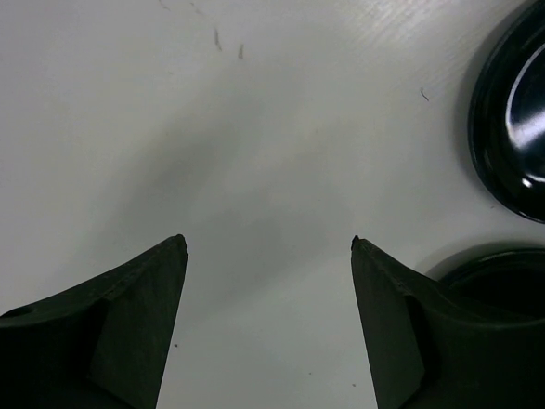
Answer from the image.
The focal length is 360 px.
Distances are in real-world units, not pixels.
**Question:** Please estimate how far pixel column 407, row 289 lies from pixel column 441, row 216.
**Answer:** roughly 187mm

**Question:** Which is nearer to us in this shot, pixel column 226, row 85 or pixel column 143, row 390?
**Answer:** pixel column 143, row 390

**Question:** By how much does the camera's distance to pixel column 194, row 310 exceed its distance to pixel column 407, row 289?
**Answer:** roughly 229mm

**Question:** Estimate the camera's range to pixel column 385, row 192.
**Answer:** roughly 255mm

**Question:** Looking at this photo, would you say pixel column 441, row 216 is nearer to the camera than pixel column 246, row 377? Answer yes or no.
**Answer:** yes

